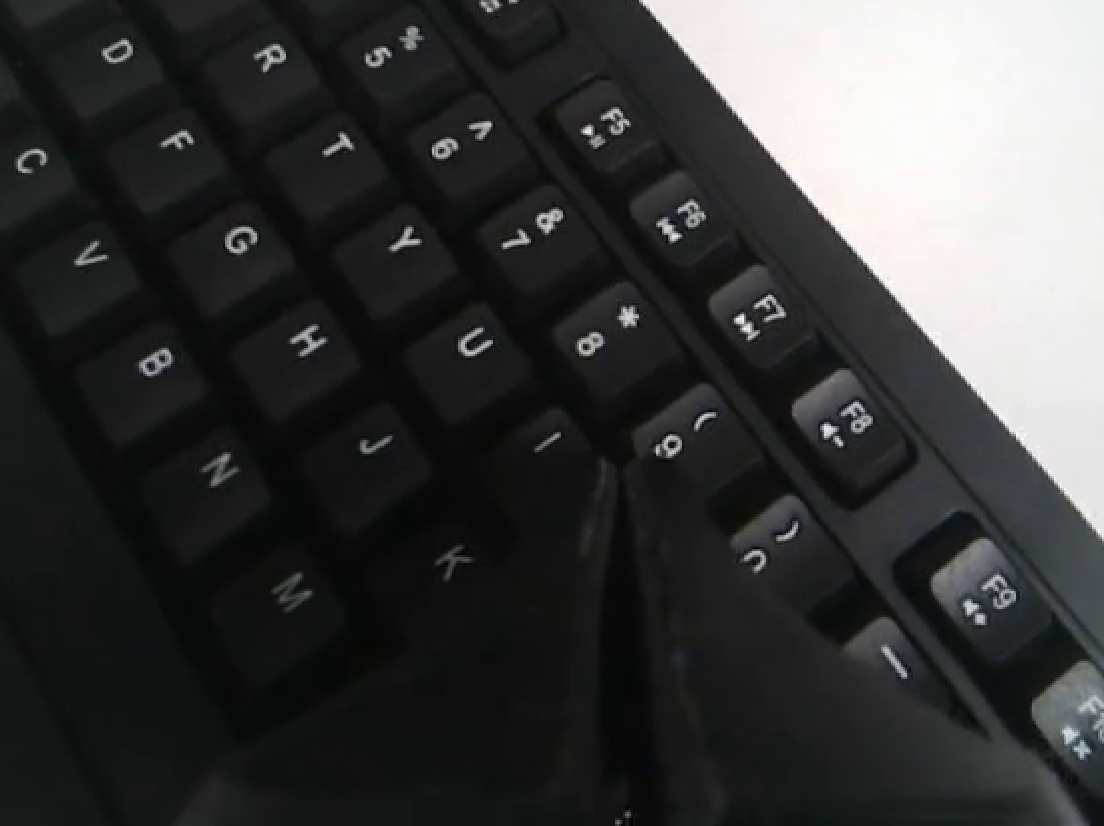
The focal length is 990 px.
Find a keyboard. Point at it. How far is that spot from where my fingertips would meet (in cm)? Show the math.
Where the fingertips would meet: pixel (618, 580), depth ≈ 12.0 cm
Keyboard: pixel (340, 228), depth ≈ 14.7 cm
Forward = object depth − fingertip depth = 14.7 − 12.0 = 2.7 cm
Right of the fingertips ≈ -4.1 cm
Down from the fingertips ≈ -4.5 cm
Total distance = √(forward² + right² + down²) = √(2.7² + (-4.1)² + (-4.5)²) = 6.7 cm
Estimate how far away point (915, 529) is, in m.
0.136
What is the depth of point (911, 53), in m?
0.187
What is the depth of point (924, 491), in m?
0.138
